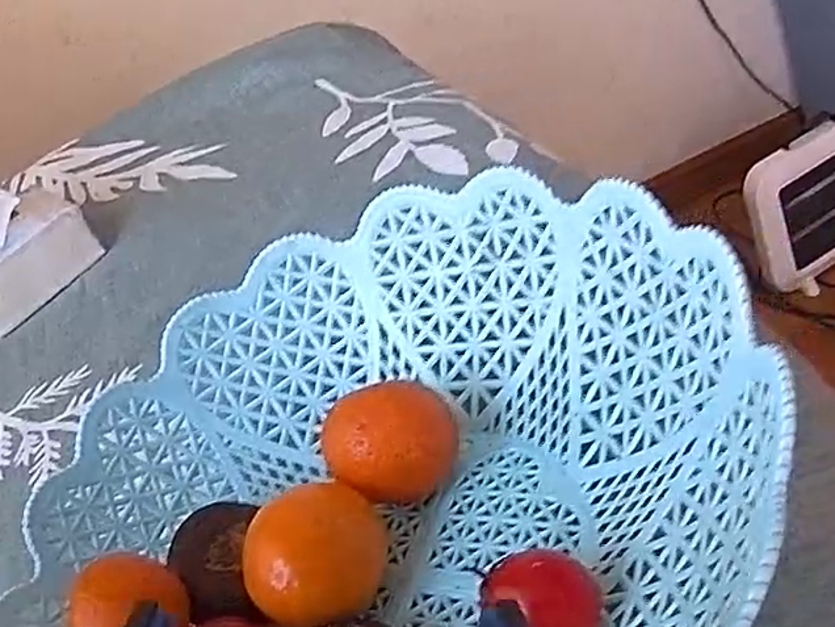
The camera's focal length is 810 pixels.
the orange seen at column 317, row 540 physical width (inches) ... 1.5
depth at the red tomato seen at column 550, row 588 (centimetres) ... 16.9
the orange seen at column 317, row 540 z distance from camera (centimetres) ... 19.9
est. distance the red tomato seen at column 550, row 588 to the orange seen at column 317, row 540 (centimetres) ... 6.0
